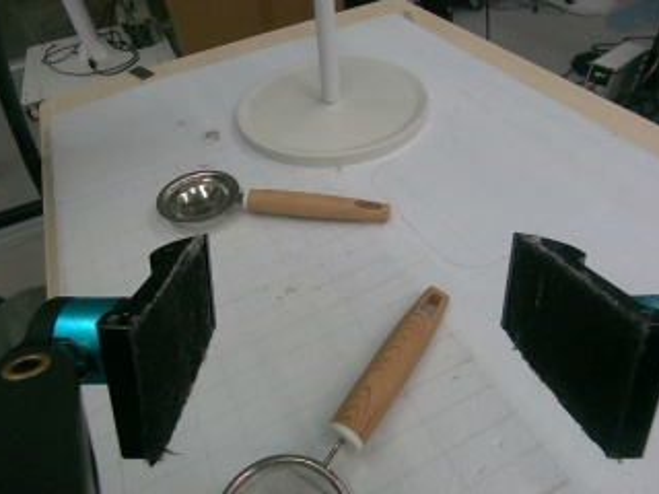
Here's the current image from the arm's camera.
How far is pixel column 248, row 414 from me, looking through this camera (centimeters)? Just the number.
26.7
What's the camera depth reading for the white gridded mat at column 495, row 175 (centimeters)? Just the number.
39.9
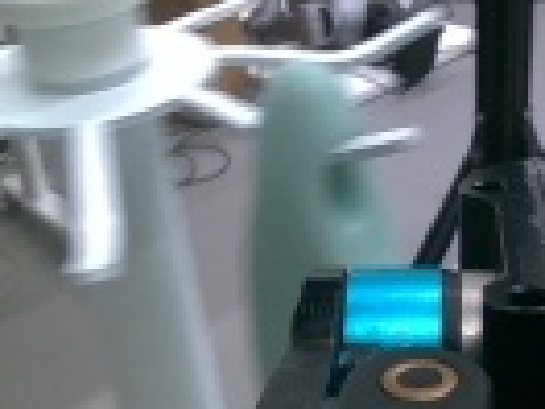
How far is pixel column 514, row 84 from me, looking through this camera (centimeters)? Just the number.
161.9
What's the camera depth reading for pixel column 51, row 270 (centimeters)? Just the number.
203.2
